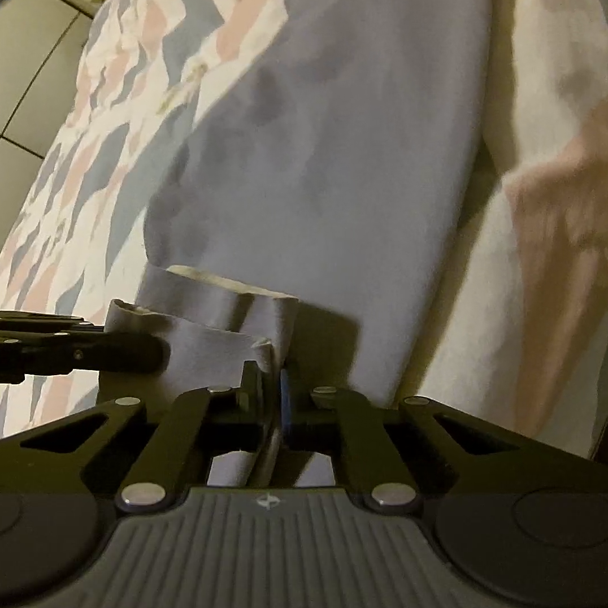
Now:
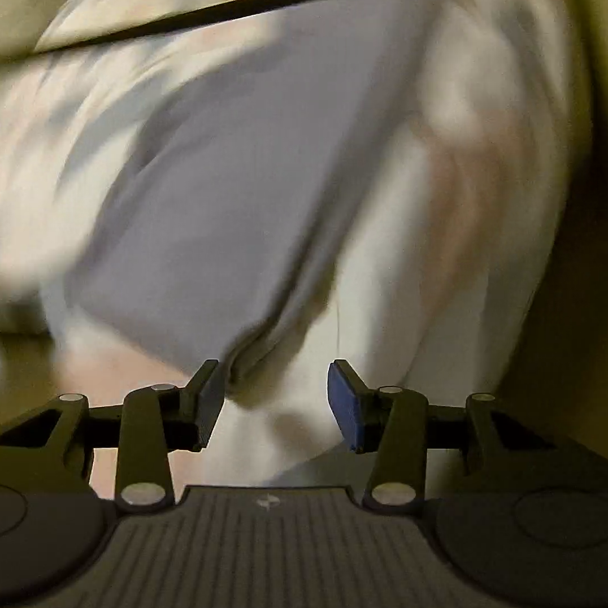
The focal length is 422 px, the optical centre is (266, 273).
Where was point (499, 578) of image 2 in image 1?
on the gripper
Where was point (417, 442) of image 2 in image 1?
on the gripper
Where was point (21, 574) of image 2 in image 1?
on the gripper
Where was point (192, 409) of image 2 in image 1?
on the gripper
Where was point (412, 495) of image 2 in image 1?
on the gripper
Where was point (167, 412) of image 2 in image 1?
on the gripper
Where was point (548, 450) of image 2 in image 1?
on the gripper
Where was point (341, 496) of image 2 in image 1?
on the gripper
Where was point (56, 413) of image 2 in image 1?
on the gripper
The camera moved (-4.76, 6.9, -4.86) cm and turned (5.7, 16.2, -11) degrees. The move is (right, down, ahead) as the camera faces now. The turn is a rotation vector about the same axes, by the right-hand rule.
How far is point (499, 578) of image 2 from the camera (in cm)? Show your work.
Same point in image 1: it moves with the camera, so can't triangulate
Depth ≈ 3.5 cm
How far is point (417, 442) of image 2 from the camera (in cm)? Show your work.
Same point in image 1: it moves with the camera, so can't triangulate
Depth ≈ 7.2 cm
